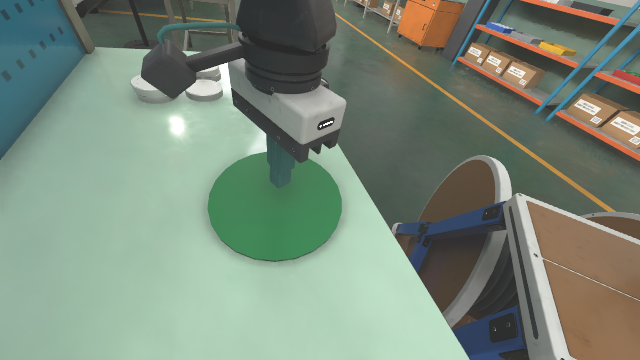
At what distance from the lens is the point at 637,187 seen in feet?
6.663

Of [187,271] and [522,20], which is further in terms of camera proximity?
[522,20]

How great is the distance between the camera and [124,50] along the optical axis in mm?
554

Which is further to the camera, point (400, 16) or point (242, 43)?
point (400, 16)

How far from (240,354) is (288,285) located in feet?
0.226

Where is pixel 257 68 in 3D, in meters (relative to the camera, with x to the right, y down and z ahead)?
(-0.046, -0.082, 0.166)

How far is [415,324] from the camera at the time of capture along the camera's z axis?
0.767 ft

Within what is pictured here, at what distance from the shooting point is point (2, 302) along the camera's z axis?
195 mm

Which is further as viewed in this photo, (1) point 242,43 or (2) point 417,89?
(2) point 417,89

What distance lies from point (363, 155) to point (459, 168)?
97.0 cm

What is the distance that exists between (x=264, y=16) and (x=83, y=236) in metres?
0.291

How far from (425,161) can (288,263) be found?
178.9 centimetres

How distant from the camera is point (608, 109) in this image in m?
2.350

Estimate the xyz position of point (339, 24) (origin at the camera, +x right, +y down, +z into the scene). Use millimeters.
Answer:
(393, -3130, 4551)

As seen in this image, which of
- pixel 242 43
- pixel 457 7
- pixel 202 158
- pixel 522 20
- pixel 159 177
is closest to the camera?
pixel 242 43

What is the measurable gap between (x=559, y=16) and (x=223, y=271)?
4.608m

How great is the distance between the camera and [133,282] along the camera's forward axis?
22.0cm

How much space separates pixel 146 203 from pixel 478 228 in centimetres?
54.9

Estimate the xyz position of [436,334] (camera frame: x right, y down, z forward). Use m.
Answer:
(0.119, 0.158, 0.231)

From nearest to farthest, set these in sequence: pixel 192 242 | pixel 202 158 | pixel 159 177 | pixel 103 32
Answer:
pixel 192 242 < pixel 159 177 < pixel 202 158 < pixel 103 32

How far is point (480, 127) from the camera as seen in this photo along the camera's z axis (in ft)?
7.758

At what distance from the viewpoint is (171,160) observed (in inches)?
13.19

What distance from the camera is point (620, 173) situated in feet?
7.080
